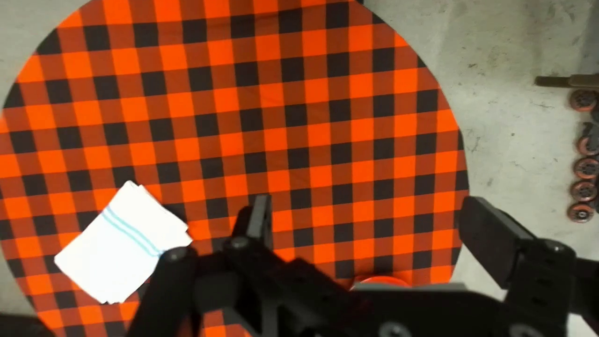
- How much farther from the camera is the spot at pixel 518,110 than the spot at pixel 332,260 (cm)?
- Around 72.3 cm
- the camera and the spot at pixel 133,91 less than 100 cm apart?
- Yes
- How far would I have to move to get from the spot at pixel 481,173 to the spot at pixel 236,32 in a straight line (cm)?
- Around 129.9 cm
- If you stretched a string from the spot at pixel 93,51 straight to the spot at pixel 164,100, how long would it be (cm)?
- Around 13.6 cm
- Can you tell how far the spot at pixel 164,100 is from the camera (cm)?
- Around 60.1 cm
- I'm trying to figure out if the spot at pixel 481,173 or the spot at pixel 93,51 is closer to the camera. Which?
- The spot at pixel 93,51
